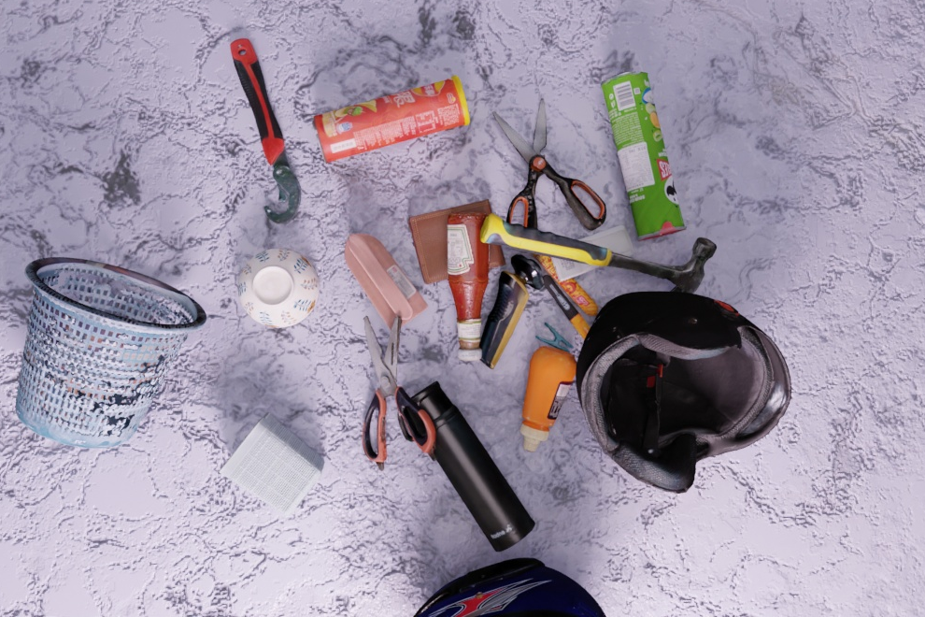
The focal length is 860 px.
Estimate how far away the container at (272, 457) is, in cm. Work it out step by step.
Edge pixels: (242, 441), (308, 491)
True size across the view ~ 11.3 cm
Size in the image = sqrt((308 - 242)**2 + (491 - 441)**2) = 83 px
Distance = focal length * true size / size in the image = 860 * 11.3 / 83 = 117.1 cm
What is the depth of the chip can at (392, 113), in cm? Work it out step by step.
Edge pixels: (319, 141), (465, 98)
True size across the view ~ 21.5 cm
Size in the image = sqrt((465 - 319)**2 + (141 - 98)**2) = 152 px
Distance = focal length * true size / size in the image = 860 * 21.5 / 152 = 121.6 cm
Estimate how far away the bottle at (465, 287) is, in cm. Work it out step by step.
Edge pixels: (467, 212), (467, 361)
True size across the view ~ 20.6 cm
Size in the image = 361 - 212 = 149 px
Distance = focal length * true size / size in the image = 860 * 20.6 / 149 = 118.9 cm
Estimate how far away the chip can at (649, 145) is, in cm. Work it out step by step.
Edge pixels: (624, 73), (663, 235)
True size across the view ~ 24.0 cm
Size in the image = sqrt((663 - 624)**2 + (235 - 73)**2) = 167 px
Distance = focal length * true size / size in the image = 860 * 24.0 / 167 = 123.6 cm
